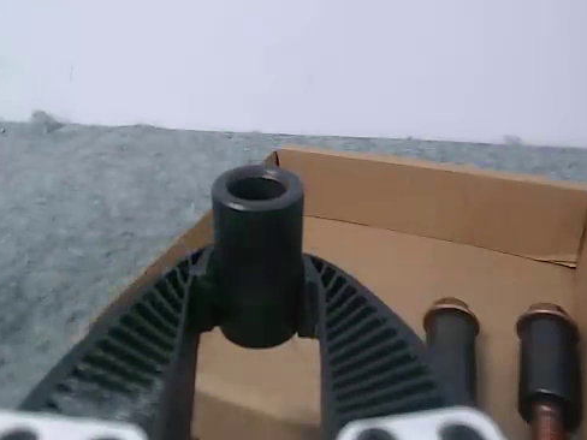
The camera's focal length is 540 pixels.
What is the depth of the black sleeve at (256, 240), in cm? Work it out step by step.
Actual size ≈ 3.8 cm
Endpoints: (256, 165), (256, 348)
Size in the image = 348 − 165 = 183 px
Distance = focal length × actual size / size in the image = 540 × 3.8 / 183 = 11.2 cm
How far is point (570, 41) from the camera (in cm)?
33.4
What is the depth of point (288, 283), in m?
0.110
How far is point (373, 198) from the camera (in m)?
0.272
